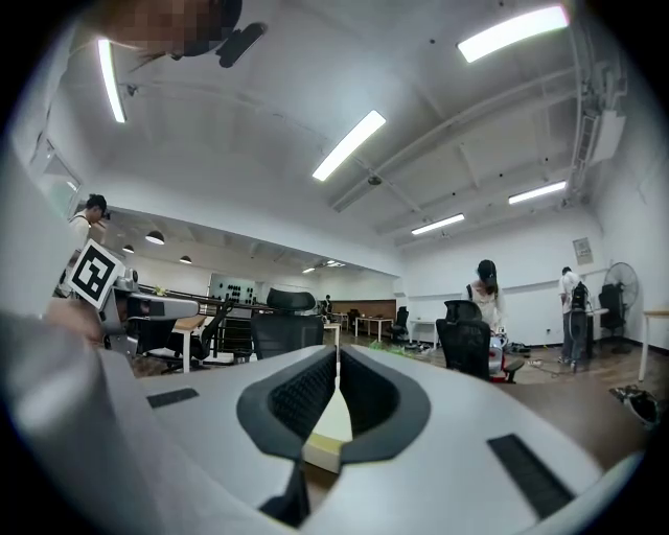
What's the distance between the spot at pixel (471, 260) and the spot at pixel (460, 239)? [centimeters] 66.0 cm
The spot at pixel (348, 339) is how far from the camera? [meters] 5.024 m
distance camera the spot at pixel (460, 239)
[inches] 142.4 in
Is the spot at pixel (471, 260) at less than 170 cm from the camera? No
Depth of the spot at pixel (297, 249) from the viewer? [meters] 3.036 m
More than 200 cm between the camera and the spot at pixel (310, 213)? Yes
